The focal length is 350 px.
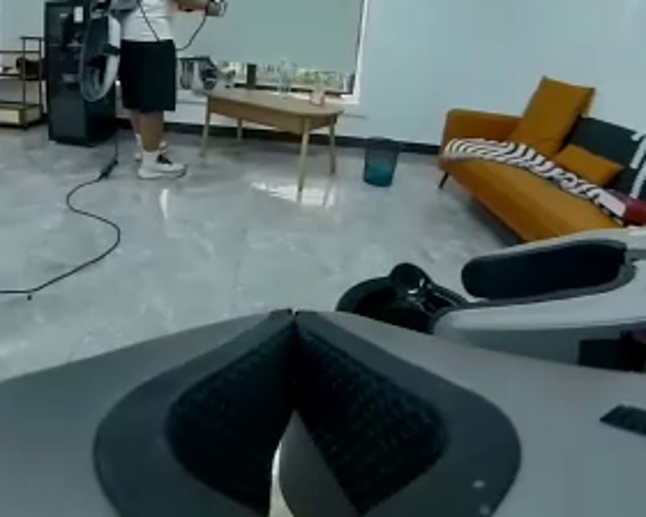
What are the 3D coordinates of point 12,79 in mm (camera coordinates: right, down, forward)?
(-2814, -1409, 2154)

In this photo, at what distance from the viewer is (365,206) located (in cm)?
189.6

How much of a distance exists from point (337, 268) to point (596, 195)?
1039 mm

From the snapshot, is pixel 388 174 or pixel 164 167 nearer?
pixel 164 167

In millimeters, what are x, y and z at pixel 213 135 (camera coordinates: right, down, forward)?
(-925, -1007, 2707)

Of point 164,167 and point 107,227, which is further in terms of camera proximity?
point 164,167

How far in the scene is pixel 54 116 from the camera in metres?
1.959

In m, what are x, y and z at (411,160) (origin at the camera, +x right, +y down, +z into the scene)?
(0.740, -0.775, 2.762)

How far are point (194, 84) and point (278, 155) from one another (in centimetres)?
88.9

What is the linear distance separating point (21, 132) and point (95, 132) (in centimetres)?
80.3

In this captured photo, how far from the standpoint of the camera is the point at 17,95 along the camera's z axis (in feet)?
7.346

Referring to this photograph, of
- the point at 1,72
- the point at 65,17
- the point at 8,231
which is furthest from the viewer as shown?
the point at 1,72

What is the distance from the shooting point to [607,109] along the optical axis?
148.2 cm

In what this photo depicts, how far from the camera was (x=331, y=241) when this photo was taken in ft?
5.078

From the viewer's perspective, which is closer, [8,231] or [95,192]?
[8,231]

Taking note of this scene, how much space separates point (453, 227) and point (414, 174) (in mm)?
782

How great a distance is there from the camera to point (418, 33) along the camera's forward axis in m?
2.408

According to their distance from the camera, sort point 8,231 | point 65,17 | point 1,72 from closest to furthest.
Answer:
point 8,231
point 65,17
point 1,72

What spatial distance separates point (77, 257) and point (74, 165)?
1.059 m

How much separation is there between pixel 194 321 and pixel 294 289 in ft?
1.169

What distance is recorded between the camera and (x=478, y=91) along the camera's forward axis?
263.9 centimetres

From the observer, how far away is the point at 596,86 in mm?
1519

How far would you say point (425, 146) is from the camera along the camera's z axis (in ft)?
9.708
